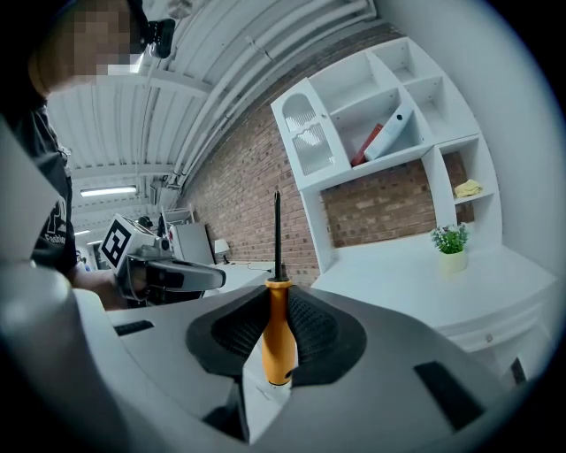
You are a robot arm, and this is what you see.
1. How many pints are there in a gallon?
Eight pints.
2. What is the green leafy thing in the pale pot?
It is a small potted plant.
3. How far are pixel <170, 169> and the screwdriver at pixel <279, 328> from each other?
~3424 millimetres
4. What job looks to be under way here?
A gripper is holding a tool upright, seemingly to move it or put it somewhere.
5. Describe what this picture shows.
A wide-angle view from a gripper holding a yellow-handled screwdriver, with a white desk and shelves, a brick wall and a person at the left.
